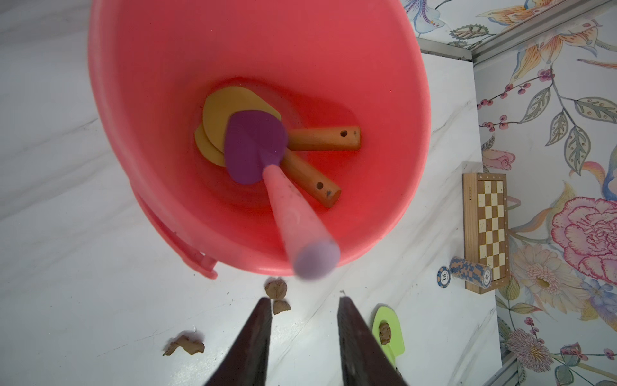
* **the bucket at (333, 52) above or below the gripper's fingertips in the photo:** Above.
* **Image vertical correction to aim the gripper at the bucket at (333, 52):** Up.
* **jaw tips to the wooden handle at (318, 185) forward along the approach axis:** 10.1 centimeters.
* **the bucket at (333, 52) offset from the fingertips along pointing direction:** 18.0 centimeters.
